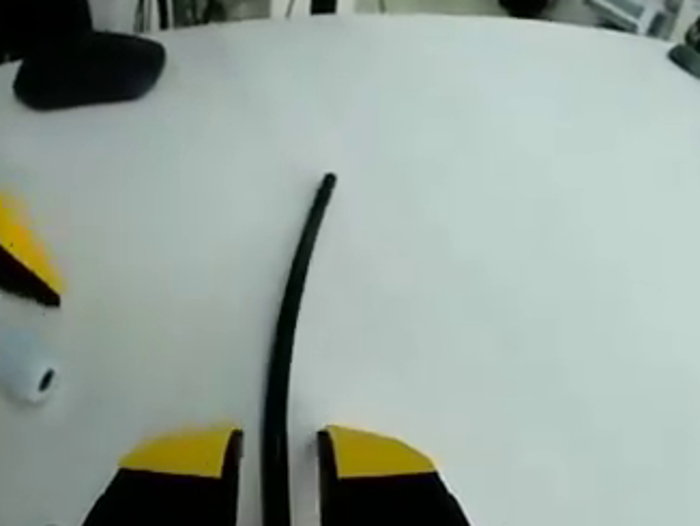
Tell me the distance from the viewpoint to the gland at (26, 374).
12.2 centimeters
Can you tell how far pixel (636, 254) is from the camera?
21.9 centimeters
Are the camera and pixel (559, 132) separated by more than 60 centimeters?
no
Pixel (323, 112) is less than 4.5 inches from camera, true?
no
